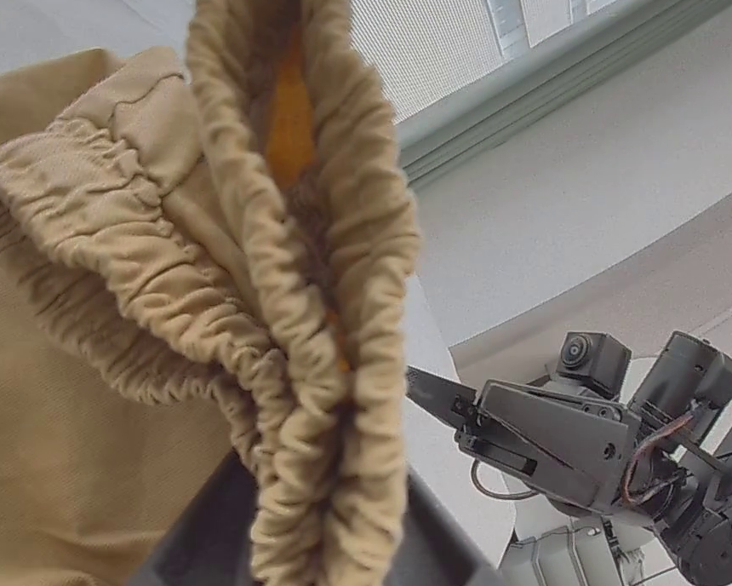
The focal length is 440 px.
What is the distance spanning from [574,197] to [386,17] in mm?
1130

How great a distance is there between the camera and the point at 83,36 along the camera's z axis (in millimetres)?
294

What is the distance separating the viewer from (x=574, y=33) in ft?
5.070

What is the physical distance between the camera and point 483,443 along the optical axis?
0.263 meters

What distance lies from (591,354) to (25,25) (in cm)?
45.3

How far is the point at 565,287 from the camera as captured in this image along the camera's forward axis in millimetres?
1843

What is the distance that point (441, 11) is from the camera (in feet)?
4.453

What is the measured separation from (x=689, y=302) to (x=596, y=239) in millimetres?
746

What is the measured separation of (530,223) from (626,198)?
0.437m

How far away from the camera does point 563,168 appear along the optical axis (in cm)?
187.2

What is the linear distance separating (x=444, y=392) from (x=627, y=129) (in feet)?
6.727

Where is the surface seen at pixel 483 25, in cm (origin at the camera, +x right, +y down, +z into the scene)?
(48.0, -99.0, 146.2)

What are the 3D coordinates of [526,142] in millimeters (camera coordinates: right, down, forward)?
(766, -672, 1937)

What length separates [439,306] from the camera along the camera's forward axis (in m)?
1.984

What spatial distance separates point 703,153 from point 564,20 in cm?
85.9

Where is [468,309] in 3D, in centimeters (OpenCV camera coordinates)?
(45.1, 7.8, 196.1)

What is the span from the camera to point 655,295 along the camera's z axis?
2070 mm

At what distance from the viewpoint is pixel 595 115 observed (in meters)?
1.838
